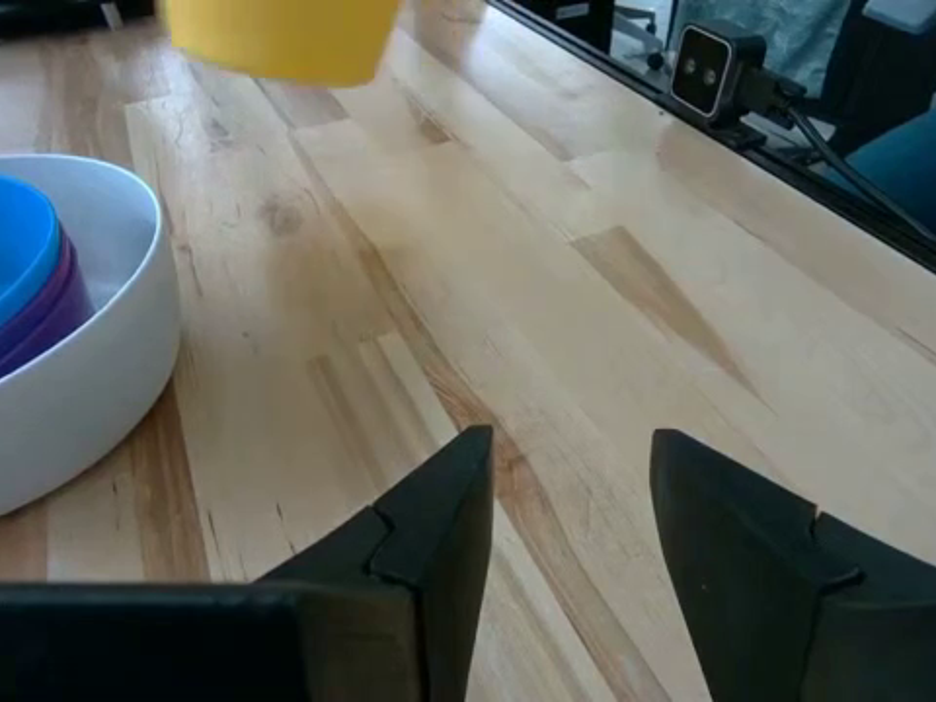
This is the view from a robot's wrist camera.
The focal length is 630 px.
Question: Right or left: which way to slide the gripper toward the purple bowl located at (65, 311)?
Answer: left

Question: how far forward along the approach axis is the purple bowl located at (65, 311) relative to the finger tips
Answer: ~4 in

